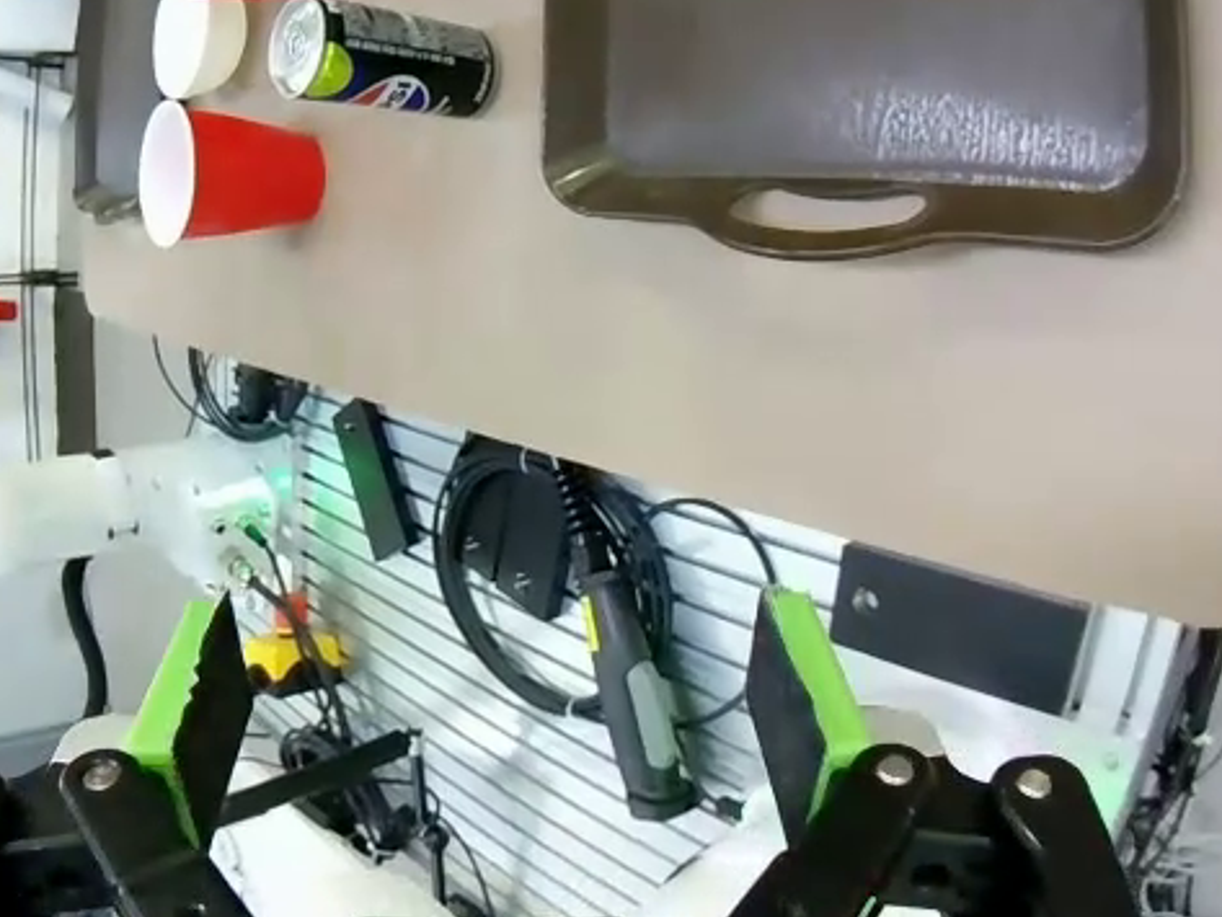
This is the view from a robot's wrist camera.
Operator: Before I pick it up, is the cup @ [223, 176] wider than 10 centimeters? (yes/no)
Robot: no
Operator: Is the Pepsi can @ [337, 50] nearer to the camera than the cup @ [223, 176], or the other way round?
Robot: the Pepsi can
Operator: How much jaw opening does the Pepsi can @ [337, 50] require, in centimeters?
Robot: about 4.9 centimeters
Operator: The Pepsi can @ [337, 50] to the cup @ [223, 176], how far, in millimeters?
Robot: about 177 millimeters
